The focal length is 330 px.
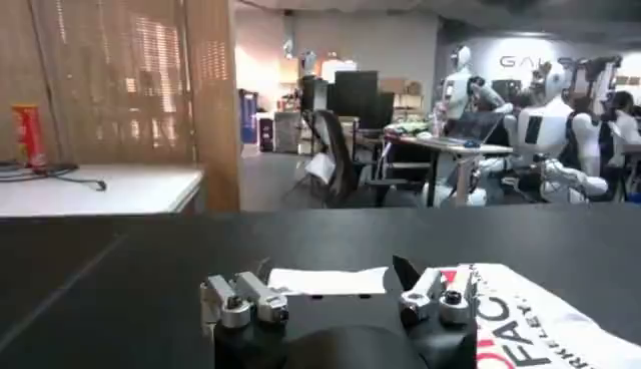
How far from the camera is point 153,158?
1272 millimetres

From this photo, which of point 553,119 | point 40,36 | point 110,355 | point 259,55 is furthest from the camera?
point 259,55

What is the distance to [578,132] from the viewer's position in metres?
1.778

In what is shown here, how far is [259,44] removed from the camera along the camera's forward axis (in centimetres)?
556.2

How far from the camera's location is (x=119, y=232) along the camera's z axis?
1.967ft

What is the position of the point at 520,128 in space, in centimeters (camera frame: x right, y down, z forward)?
(127.6, -35.2, 207.7)

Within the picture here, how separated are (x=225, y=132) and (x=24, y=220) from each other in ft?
2.161

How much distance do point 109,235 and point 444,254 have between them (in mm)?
577

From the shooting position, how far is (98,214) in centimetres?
71.0

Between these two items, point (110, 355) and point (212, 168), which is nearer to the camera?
point (110, 355)

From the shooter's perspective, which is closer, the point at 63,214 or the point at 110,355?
the point at 110,355

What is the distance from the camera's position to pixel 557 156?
191.6 centimetres

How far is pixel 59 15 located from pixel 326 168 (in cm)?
272.7

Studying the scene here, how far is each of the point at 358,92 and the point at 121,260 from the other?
7.908 ft

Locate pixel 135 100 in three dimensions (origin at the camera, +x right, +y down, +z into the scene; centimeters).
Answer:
(-68.7, -31.5, 123.5)

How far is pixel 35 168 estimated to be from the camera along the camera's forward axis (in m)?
1.105

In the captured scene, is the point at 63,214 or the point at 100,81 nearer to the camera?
the point at 63,214

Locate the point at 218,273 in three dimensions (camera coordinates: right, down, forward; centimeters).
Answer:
(-14.1, 12.5, 46.6)

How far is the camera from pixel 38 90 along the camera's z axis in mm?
1199

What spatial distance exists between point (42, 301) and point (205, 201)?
88.9 centimetres

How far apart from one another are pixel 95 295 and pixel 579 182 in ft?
6.848

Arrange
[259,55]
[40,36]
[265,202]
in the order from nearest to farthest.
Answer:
[40,36] < [265,202] < [259,55]

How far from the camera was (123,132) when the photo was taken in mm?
1250
